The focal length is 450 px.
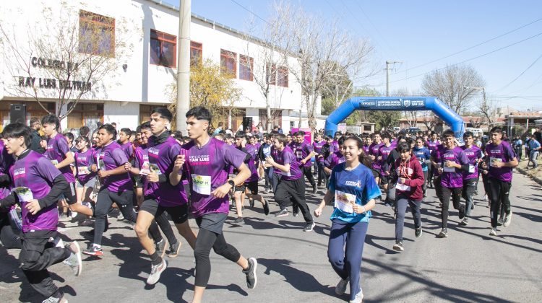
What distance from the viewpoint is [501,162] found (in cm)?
826

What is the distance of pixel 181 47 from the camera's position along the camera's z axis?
49.0 feet

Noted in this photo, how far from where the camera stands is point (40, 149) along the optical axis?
780 centimetres

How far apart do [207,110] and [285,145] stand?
4.34 m

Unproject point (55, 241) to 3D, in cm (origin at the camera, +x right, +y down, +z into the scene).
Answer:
(-229, 96, 474)

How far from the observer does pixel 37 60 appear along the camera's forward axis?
52.9ft

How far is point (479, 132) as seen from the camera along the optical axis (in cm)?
4409

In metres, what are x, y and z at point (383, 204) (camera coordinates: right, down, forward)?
(3.04, 1.44, 12.07)

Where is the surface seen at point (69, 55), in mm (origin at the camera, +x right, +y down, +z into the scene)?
(-7106, -3381, 15727)

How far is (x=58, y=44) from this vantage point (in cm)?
1571

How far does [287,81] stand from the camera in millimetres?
36844

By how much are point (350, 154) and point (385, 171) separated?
7.06 m

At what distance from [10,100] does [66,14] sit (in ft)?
12.9

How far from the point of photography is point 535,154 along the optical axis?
24.7m

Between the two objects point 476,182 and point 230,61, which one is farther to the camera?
point 230,61

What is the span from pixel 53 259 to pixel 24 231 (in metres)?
0.40

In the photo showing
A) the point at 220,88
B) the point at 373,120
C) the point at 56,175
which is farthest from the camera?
the point at 373,120

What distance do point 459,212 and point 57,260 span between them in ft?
25.5

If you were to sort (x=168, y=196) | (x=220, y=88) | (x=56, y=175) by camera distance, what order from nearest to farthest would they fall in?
(x=56, y=175) < (x=168, y=196) < (x=220, y=88)

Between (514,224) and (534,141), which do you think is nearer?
(514,224)

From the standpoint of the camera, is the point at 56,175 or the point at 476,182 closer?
the point at 56,175

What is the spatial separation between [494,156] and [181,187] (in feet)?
20.1

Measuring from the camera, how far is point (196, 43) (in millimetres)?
25859
